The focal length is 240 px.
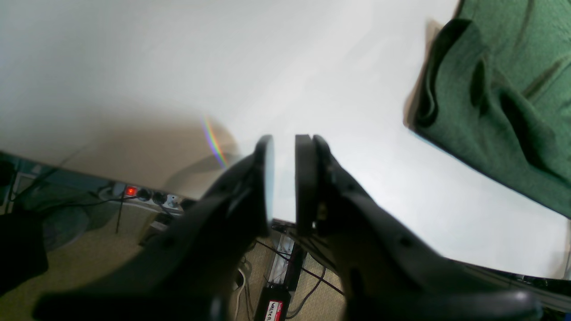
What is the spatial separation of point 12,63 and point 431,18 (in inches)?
10.38

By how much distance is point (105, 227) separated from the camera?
2.249 ft

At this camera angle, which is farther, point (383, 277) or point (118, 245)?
point (118, 245)

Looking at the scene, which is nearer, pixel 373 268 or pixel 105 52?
pixel 373 268

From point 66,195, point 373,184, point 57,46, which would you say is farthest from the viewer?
point 66,195

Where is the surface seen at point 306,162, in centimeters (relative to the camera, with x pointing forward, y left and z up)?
(10.1, -0.7, 0.0)

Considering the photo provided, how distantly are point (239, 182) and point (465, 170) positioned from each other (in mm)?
207

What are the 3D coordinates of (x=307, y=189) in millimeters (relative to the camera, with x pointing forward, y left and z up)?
(96, -7, -11)

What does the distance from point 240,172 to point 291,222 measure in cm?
7.3

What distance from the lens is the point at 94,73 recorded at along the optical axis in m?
0.118

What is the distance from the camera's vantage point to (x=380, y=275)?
61 mm

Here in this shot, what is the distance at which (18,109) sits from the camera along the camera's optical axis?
10.7 cm

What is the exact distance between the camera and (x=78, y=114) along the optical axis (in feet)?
0.379

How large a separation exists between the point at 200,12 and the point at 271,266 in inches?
33.87

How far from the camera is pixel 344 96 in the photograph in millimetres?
165

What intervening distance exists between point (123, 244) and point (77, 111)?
0.740 metres

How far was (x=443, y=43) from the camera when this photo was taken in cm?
18.8

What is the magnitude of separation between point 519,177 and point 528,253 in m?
0.085

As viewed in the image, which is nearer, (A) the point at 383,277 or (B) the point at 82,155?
(A) the point at 383,277

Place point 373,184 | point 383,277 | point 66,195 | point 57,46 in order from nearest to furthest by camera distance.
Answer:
point 383,277 < point 57,46 < point 373,184 < point 66,195

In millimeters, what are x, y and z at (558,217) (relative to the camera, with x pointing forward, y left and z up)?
(262, -298, -60)

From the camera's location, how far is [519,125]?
21.9 centimetres

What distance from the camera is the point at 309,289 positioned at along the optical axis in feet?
3.106
